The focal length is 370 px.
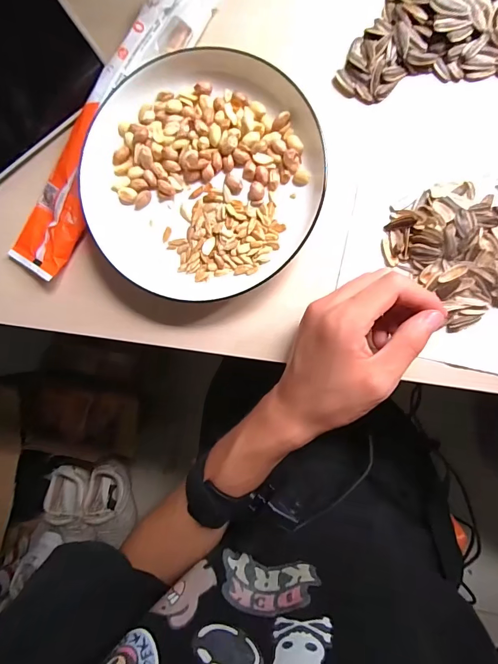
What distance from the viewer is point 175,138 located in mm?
294

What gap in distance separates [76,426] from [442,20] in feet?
3.25

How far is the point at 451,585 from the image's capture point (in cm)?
37.7

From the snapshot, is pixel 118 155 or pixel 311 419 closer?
pixel 311 419

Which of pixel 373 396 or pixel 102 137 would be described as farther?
pixel 102 137

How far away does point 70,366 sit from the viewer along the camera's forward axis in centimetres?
90.2

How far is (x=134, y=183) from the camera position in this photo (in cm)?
30.0

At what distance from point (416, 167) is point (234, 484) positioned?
282mm

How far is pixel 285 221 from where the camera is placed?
288mm

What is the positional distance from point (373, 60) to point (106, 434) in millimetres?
923

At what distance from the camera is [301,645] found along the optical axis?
25.1 cm

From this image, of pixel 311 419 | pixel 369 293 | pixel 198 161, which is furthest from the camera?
pixel 198 161

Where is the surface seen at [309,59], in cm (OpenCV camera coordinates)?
(4.8, -21.5, 29.6)

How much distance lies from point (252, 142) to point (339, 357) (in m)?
0.18

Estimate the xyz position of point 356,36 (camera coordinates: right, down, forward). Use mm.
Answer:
(83, -229, 290)

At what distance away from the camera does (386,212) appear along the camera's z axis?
0.951 ft

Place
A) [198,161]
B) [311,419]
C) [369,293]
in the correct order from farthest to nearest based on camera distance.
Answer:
[198,161]
[311,419]
[369,293]

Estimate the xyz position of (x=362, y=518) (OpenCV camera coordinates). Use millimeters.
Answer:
(127, 208, 418)

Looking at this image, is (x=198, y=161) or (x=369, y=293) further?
(x=198, y=161)

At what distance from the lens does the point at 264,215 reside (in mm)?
290

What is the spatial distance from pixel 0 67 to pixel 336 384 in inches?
29.27

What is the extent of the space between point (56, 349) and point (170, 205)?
28.16 inches

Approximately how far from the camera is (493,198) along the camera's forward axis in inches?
10.89
